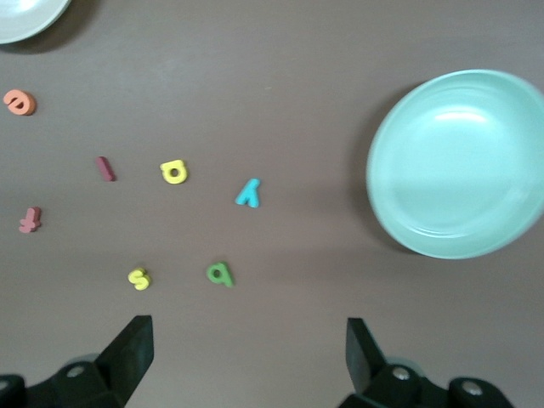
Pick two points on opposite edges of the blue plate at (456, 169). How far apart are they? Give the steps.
Actual size ≈ 19.8 cm
Opposite edges: (455, 72), (455, 257)
Size in the image = 257 - 72 = 185 px
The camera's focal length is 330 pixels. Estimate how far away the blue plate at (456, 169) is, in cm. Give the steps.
Depth = focal length * actual size / size in the image = 330 * 19.8 / 185 = 35.3 cm
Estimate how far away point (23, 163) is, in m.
0.372
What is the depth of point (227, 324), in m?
0.420
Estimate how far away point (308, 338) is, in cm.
42.4
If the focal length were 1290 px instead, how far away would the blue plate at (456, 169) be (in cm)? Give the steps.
Depth = focal length * actual size / size in the image = 1290 * 19.8 / 185 = 138.1 cm
